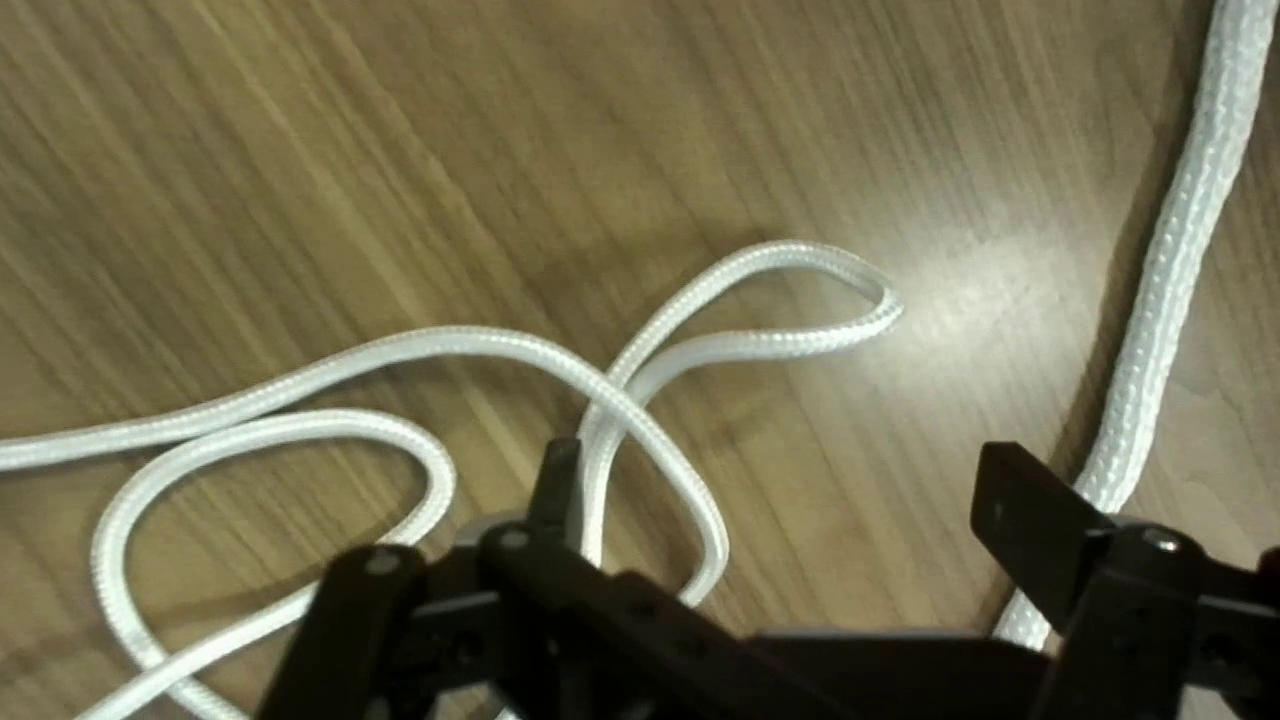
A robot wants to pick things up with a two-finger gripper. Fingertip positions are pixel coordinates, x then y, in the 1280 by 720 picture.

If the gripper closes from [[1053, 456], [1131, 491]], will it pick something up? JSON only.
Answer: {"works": true}

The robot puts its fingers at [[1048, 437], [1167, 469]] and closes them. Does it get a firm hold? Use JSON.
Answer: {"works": true}

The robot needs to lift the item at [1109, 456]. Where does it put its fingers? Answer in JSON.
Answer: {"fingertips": [[1060, 424], [1159, 464]]}

